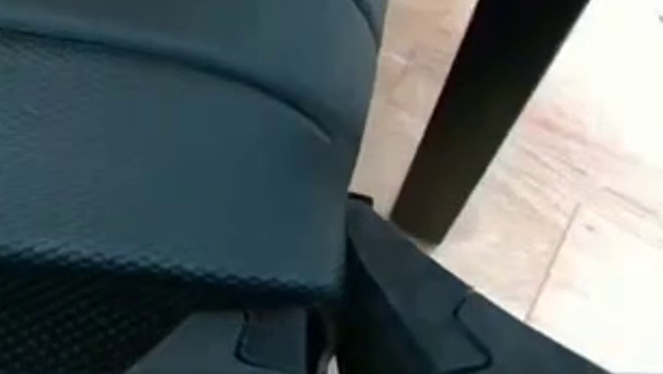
Give me the depth of pixel column 76, row 206.
(1) 0.08 m
(2) 0.32 m
(3) 0.16 m
(1)
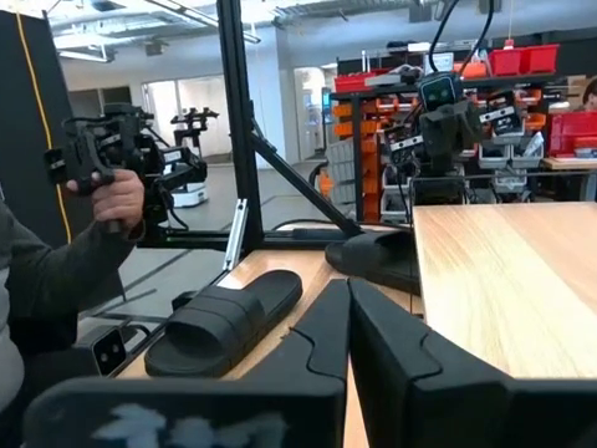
Give me the depth of pixel column 373, row 35.
(1) 7.30 m
(2) 19.09 m
(3) 11.81 m
(4) 4.51 m
(4)
